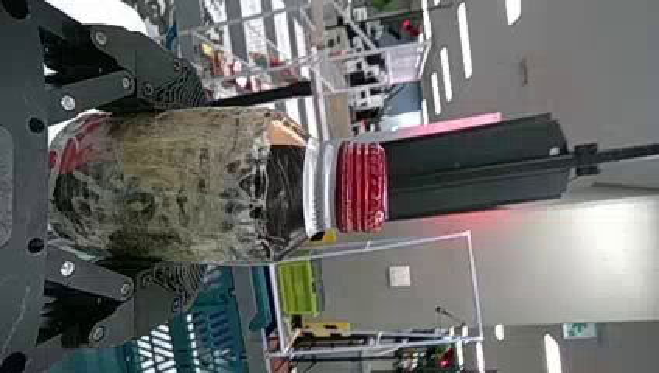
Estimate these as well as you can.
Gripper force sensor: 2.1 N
[request] Measure the straight-line distance from the bottle at pixel (193, 187) to pixel (397, 48). Reply in plain English.
[reply] roughly 4.8 feet
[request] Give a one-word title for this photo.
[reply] Grasp
[request] Tell me the distance from the camera to the bottle at pixel (193, 187). Reply in plain English.
[reply] Roughly 0.4 feet from the viewpoint.
[request] what depth is pixel (216, 322) at
Reply in plain English.
[reply] About 1.6 feet.
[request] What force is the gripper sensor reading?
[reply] The gripper force sensor reads 2.1 N.
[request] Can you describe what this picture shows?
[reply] A black robotic gripper holds a clear bottle with a red cap in a bright indoor room, with metal frames and plastic crates in the background.
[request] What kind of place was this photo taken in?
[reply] An indoor workspace or lab
